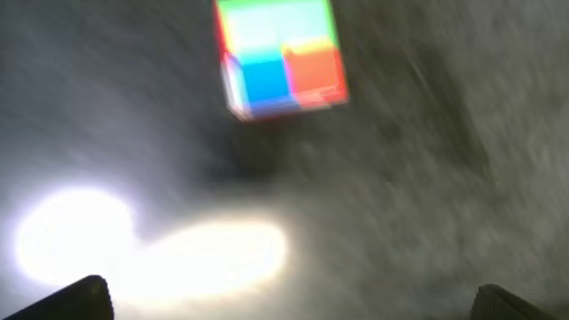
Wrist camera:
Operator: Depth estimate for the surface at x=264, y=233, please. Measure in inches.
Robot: 8.9 inches from the camera.
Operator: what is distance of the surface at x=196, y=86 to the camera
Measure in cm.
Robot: Looks like 21.6 centimetres.
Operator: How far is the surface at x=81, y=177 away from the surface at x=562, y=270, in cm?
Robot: ~32.8 centimetres
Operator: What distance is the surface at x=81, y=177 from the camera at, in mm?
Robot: 206 millimetres or so.
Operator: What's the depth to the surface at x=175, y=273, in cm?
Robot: It's roughly 21.8 centimetres from the lens.
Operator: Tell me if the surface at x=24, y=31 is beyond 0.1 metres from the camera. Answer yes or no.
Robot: yes
